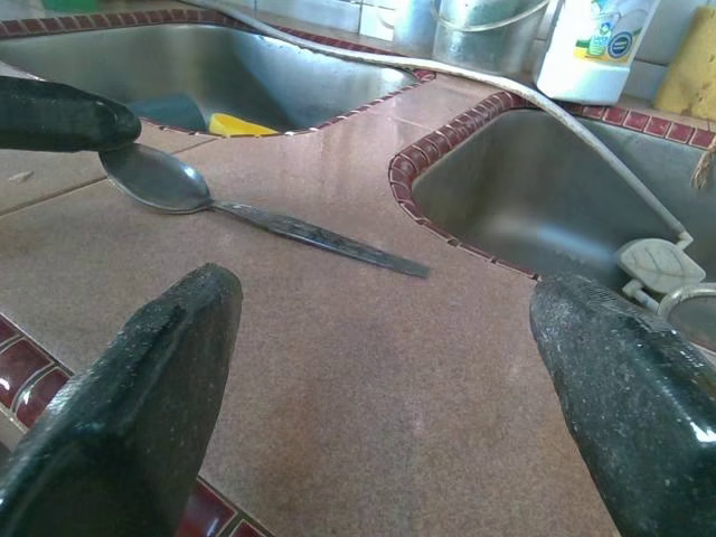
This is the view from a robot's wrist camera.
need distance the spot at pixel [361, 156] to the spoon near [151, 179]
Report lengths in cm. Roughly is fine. 13 cm
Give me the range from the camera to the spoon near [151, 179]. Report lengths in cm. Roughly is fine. 22 cm
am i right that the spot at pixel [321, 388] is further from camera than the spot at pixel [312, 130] nope
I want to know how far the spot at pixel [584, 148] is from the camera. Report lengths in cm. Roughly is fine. 45 cm
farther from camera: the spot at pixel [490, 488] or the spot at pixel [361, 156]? the spot at pixel [361, 156]
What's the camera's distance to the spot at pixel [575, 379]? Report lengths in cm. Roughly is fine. 8 cm
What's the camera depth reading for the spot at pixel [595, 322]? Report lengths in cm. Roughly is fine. 8 cm
